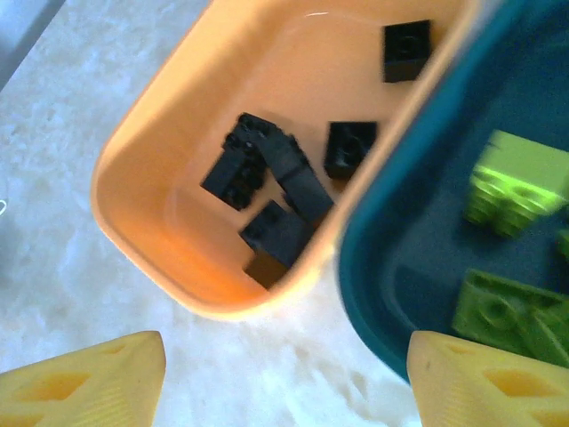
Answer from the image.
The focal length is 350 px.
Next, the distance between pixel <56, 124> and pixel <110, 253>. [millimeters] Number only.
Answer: 174
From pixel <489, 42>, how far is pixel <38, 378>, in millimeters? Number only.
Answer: 214
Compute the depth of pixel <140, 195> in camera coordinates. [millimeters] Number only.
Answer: 246
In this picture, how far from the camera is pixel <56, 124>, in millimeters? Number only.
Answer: 359
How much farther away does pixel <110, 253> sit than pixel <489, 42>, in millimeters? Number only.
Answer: 115
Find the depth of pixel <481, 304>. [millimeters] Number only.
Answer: 169
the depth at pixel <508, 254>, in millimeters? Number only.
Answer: 190
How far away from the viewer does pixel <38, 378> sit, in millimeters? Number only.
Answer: 68
